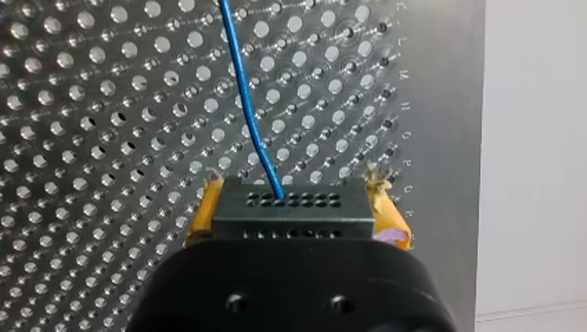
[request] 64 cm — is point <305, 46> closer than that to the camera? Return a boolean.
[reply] True
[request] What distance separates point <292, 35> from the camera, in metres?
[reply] 0.278 m.
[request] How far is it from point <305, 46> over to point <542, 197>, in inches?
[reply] 39.6 in.
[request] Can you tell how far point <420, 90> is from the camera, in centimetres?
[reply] 29.4 cm.
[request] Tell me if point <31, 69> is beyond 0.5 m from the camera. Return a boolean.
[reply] False
